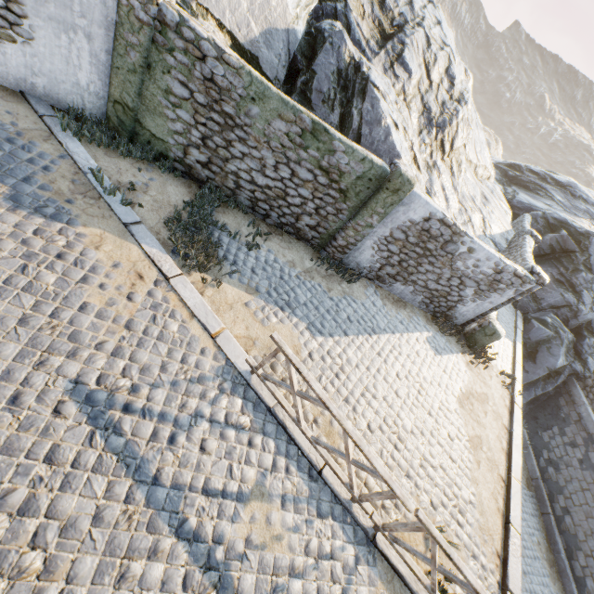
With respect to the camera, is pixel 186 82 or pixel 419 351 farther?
pixel 419 351

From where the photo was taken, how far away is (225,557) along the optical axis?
13.1 feet

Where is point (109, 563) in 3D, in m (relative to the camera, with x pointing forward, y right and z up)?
(3.41, -2.16, -3.06)

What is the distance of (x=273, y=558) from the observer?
14.0ft

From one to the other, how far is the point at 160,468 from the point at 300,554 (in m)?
2.49

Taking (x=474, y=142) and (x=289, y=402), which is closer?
(x=289, y=402)

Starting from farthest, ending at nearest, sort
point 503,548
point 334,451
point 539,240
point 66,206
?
point 539,240 → point 503,548 → point 66,206 → point 334,451

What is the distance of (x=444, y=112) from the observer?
44.1 ft

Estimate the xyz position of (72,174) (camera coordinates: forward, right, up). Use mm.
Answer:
(5984, -4516, 2459)

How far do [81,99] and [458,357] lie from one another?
12.8 m

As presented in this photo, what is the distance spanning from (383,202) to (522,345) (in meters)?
13.7

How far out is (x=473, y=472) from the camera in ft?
24.7

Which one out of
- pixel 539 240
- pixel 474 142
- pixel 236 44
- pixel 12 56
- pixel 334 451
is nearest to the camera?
pixel 334 451

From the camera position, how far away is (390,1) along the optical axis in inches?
497

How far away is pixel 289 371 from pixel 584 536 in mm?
16201

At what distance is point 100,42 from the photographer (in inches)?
232

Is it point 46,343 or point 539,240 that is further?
point 539,240

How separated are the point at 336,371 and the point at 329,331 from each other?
41.4 inches

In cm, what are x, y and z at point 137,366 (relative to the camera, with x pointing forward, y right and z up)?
(470, -252, -109)

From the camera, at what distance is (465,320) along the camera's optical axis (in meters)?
10.9

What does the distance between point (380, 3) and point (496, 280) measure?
12.4 metres

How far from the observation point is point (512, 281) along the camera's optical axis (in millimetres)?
9367

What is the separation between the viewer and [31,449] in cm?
357
